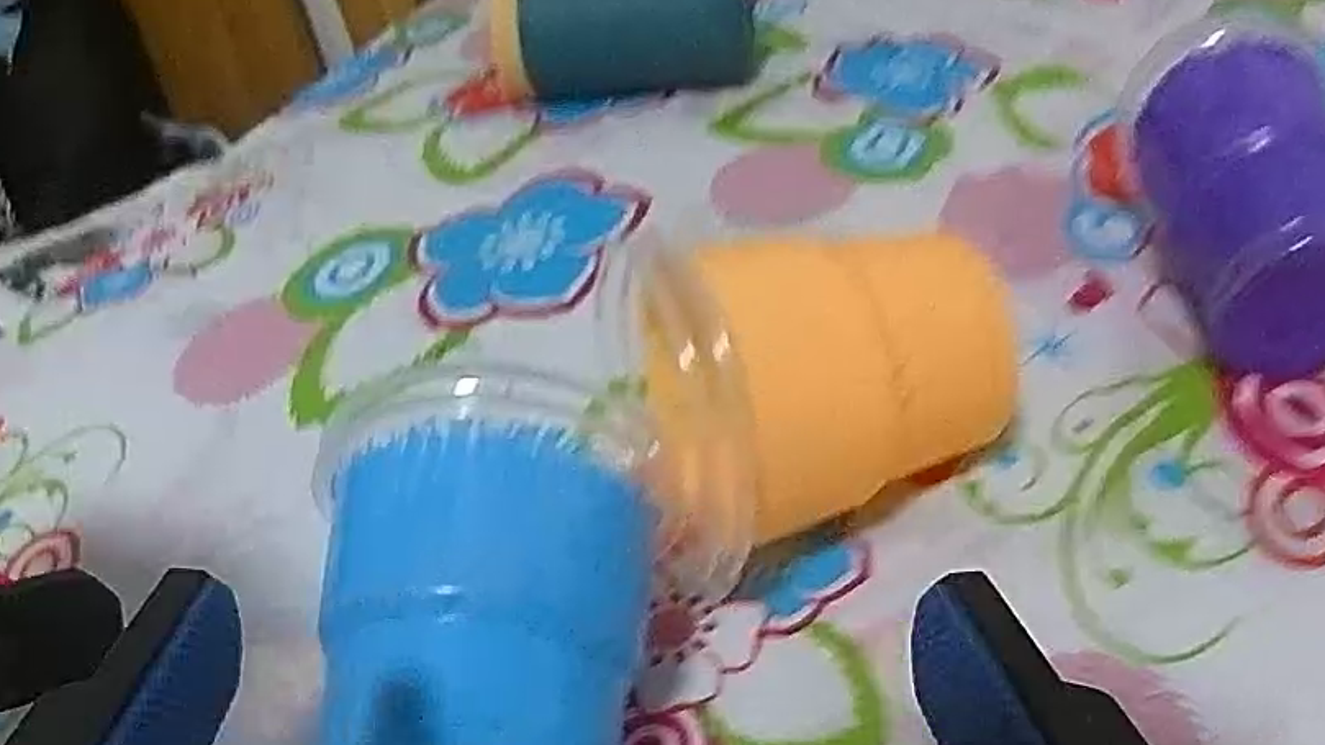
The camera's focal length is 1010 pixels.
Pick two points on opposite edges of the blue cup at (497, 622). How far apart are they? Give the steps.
True size ≈ 5.8 cm
Endpoints: (320, 619), (644, 625)
Size in the image = √((644 - 320)² + (625 - 619)²) = 324 px
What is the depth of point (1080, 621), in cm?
18.8
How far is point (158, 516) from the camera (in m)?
0.285
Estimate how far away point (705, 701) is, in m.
0.198
